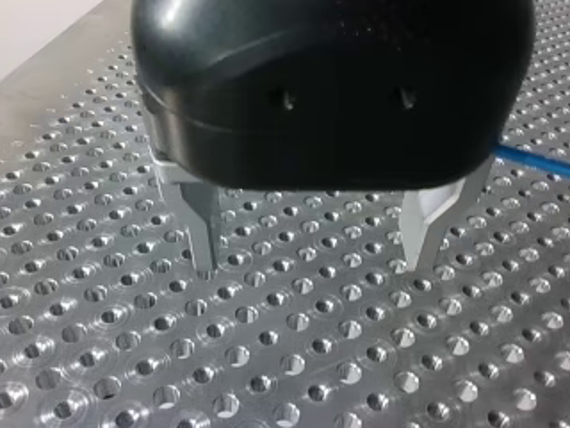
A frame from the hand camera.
What is the distance between the point at (490, 364) and the point at (312, 291), measured point to point (centimeters)?
7.1 cm.
Say which is nearer to the lens: the point at (41, 173) or the point at (490, 364).
The point at (490, 364).
Give me the depth of the point at (380, 353). [centimeters]
19.9 cm.
Depth order question: does the point at (312, 291) come after the point at (301, 213) going away from the camera? Return a boolean.
False
How far back from the lens is the point at (569, 218) (centimeters)?
27.5 cm.
I'd like the distance from the camera to the point at (134, 132). [centimeters]
31.1 cm.
Estimate the true distance between the point at (301, 213) and the point at (380, 353). [centimeters]
8.7 cm.
